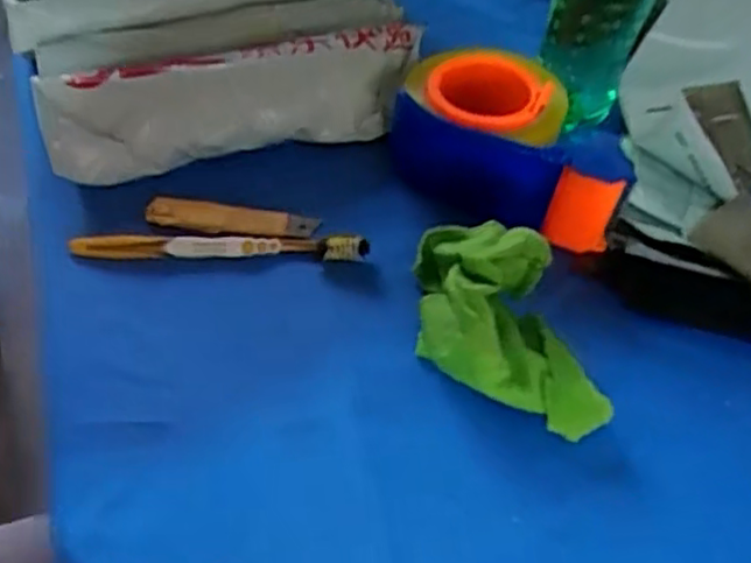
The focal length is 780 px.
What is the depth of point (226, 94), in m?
0.503
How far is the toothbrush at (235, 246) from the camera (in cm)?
48.0
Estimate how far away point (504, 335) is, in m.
0.397
